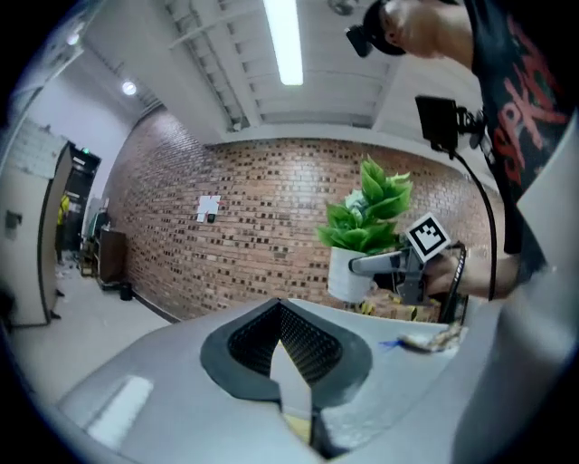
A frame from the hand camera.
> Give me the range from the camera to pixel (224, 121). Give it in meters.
It's roughly 1.528 meters from the lens.
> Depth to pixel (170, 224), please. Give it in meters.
About 1.494 meters from the camera.
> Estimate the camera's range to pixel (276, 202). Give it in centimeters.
139.2 centimeters from the camera.
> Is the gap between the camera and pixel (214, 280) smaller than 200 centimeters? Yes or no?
yes
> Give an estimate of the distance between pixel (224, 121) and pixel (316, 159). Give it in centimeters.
Around 144.3 centimeters, point to point.
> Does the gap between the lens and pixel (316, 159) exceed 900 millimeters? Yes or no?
yes
